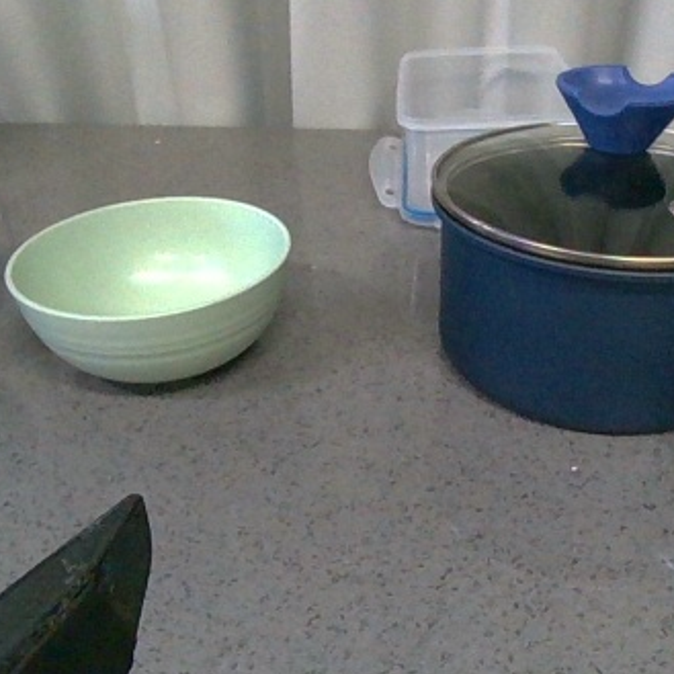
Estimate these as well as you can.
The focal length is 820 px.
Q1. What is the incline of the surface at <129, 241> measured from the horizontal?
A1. 71 degrees

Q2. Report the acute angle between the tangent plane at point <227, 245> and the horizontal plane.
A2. 75 degrees

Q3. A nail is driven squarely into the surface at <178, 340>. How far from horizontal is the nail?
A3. 15 degrees

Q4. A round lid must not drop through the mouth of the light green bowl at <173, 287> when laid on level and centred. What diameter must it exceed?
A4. 126 millimetres

